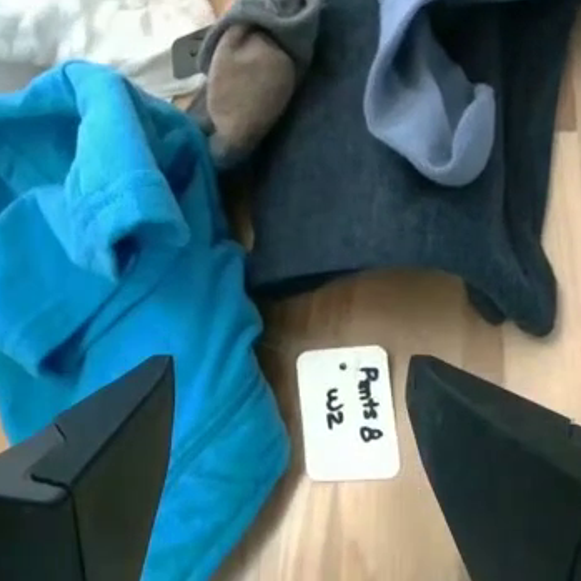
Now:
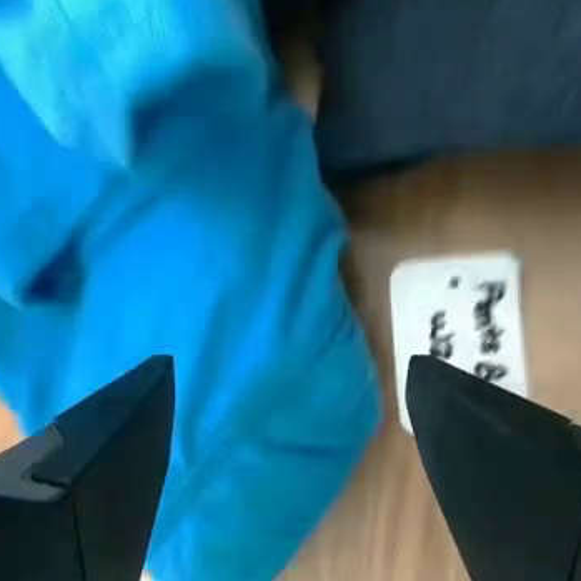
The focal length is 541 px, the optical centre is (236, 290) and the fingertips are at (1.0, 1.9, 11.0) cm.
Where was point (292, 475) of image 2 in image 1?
[219, 497]
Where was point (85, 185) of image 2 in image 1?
[89, 294]
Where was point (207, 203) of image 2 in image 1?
[167, 306]
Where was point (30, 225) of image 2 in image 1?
[51, 319]
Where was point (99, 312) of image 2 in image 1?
[91, 382]
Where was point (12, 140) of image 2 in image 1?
[46, 263]
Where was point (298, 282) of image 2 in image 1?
[222, 358]
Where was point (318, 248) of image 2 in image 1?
[237, 337]
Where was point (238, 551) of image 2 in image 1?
[176, 559]
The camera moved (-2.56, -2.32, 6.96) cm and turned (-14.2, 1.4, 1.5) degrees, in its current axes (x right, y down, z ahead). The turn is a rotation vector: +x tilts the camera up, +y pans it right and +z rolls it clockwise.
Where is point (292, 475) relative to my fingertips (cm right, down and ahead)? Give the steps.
In image 1: (219, 497)
Lens distortion: small
Corrected for the turn = (219, 497) rotated by (14.2, -1.4, -1.5) degrees = (211, 355)
Disparity in y = 355 − 475 = -120 px
Pixels from centre = 355 − 290 = 65 px
Depth = (focal length × move down − pixels from centre × move ahead) ÷ disparity = (541 × (-2.32) − 65 × 6.96) ÷ (-120) = (-1255.12 − 452.4) ÷ (-120) = -1707.52 ÷ (-120) = 14.2 cm
Right of the camera = (x − centre x) × depth ÷ focal length = (292 − 236) × 14.2 ÷ 541 = 1.5 cm
Down from the camera = (y − centre y) × depth ÷ focal length = (475 − 290) × 14.2 ÷ 541 = 4.9 cm
From the fingertips = (right, down, depth) − fingertips = (1.5, 4.9, 14.2) − (1.0, 1.9, 11.0) = (0.5, 3.0, 3.2) cm
Between the fingers? no
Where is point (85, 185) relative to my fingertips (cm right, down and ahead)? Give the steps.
In image 1: (89, 294)
Lens distortion: small
Corrected for the turn = (89, 294) rotated by (14.2, -1.4, -1.5) degrees = (69, 161)
Disparity in y = 161 − 185 = -24 px
Pixels from centre = 161 − 290 = -129 px
Depth = (focal length × move down − pixels from centre × move ahead) ÷ disparity = (541 × (-2.32) − (-129) × 6.96) ÷ (-24) = (-1255.12 − (-897.84)) ÷ (-24) = -357.28 ÷ (-24) = 14.9 cm
Right of the camera = (x − centre x) × depth ÷ focal length = (85 − 236) × 14.9 ÷ 541 = -4.2 cm
Down from the camera = (y − centre y) × depth ÷ focal length = (185 − 290) × 14.9 ÷ 541 = -2.9 cm
From the fingertips = (right, down, depth) − fingertips = (-4.2, -2.9, 14.9) − (1.0, 1.9, 11.0) = (-5.2, -4.8, 3.9) cm
Between the fingers? no
